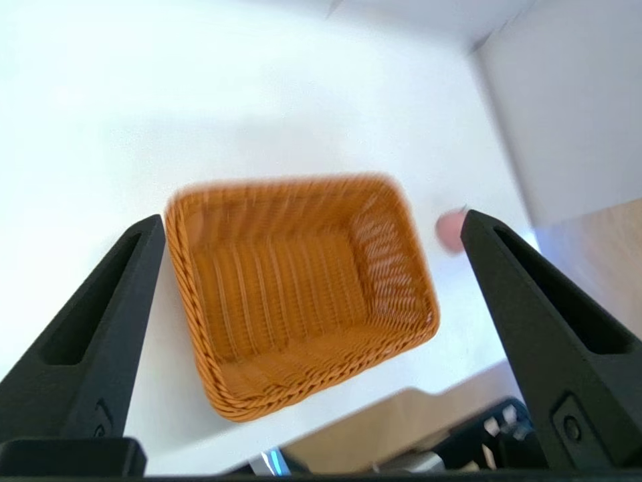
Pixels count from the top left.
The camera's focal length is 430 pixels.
- farther of the pale pink peach located at [450, 229] and the orange-brown wicker basket located at [294, 284]: The pale pink peach
- farthest of pixel [307, 302] and pixel [609, 115]: Pixel [609, 115]
- range to pixel [45, 389]: 2.6 inches
- pixel [522, 52]–the orange-brown wicker basket located at [294, 284] distance: 28.5 inches
- pixel [634, 400] depth estimate: 2.8 inches
